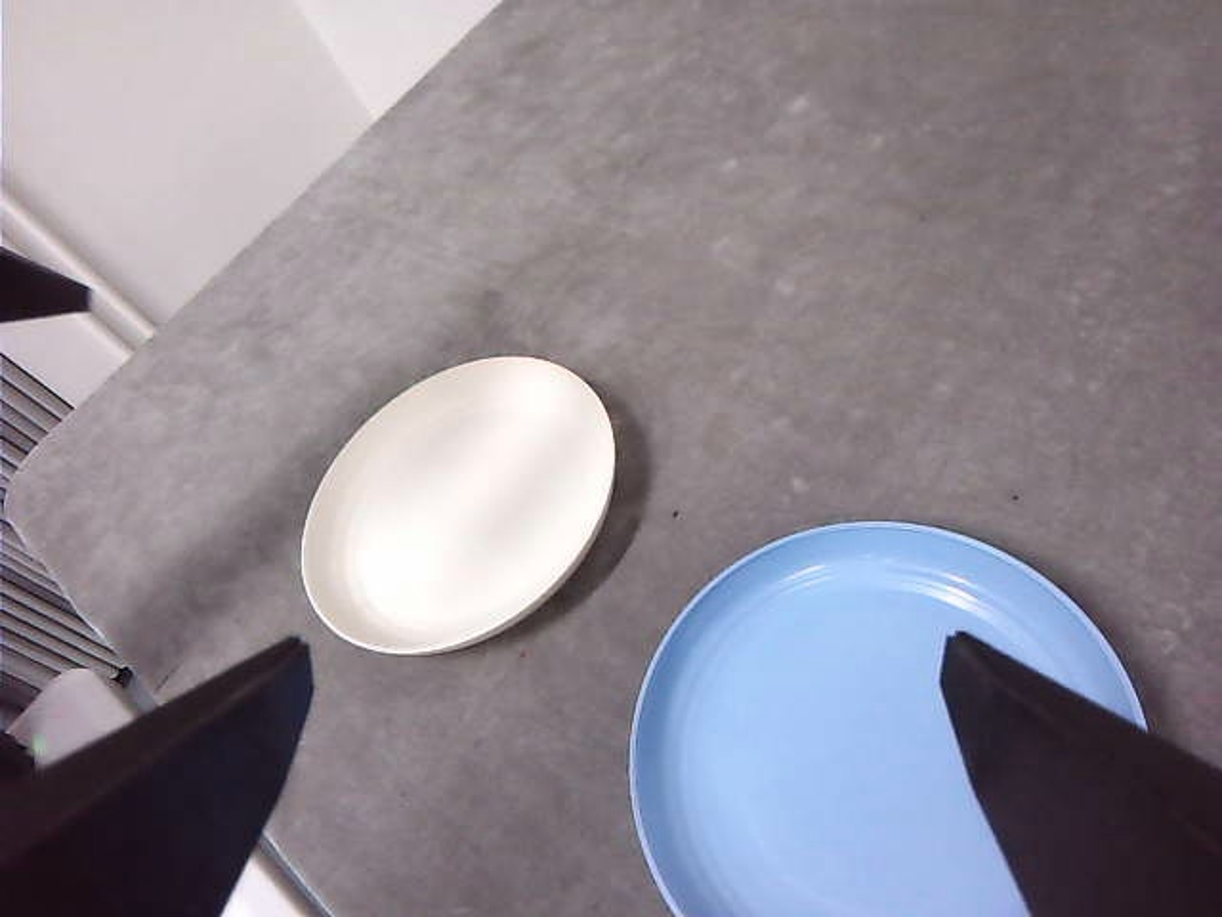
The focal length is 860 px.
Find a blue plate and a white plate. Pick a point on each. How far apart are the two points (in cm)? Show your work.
Blue plate: at (871, 736), depth ~ 36.3 cm
White plate: at (459, 505), depth ~ 51.8 cm
Difference in the image plane ~ 22.2 cm
Depth difference = 51.8 - 36.3 = 15.5 cm
Total distance = sqrt(difference in the image plane**2 + depth difference**2) = sqrt(22.2**2 + 15.5**2) = 27.1 cm
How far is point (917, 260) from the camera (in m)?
0.501
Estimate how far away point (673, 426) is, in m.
0.498
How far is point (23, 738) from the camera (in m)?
0.532
